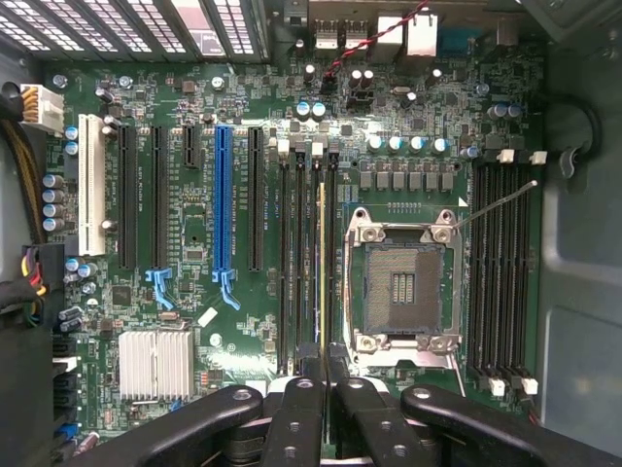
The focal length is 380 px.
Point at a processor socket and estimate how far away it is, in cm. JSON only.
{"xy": [403, 282], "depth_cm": 24.8}
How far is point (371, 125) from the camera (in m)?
0.25
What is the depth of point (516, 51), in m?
0.25
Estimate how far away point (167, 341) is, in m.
0.24
